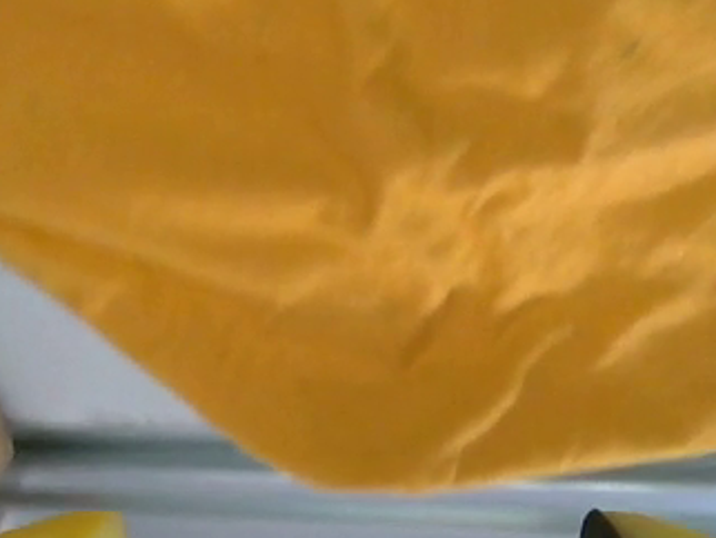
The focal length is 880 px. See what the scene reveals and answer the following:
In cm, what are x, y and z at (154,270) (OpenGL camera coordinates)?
(-6.0, 0.0, -25.6)

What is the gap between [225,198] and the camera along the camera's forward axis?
0.23 m

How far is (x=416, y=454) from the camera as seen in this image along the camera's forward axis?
247mm

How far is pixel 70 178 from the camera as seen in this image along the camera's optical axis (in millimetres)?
249

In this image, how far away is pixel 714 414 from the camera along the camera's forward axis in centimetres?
23.2

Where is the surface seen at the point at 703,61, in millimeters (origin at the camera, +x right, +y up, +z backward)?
(79, 48, -199)

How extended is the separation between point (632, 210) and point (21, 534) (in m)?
0.17

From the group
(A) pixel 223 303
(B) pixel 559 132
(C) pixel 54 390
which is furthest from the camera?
(C) pixel 54 390

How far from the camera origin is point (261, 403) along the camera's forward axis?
266mm

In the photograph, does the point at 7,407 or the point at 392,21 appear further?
the point at 7,407

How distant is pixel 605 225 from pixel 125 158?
13.0 cm

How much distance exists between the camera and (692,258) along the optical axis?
219 millimetres

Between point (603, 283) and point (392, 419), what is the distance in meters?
0.07

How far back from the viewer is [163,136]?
0.24 meters

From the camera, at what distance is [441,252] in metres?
0.23

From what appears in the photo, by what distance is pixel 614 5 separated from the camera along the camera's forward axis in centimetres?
19.9

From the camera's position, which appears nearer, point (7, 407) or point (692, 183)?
point (692, 183)

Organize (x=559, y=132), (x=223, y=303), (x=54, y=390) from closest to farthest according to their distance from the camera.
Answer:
(x=559, y=132), (x=223, y=303), (x=54, y=390)

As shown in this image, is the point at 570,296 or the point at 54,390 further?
the point at 54,390

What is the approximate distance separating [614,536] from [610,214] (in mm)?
145

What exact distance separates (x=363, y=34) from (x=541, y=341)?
9.5cm

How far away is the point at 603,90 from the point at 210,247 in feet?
0.36

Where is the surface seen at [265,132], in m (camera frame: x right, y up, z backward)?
(-0.024, 0.036, -0.229)
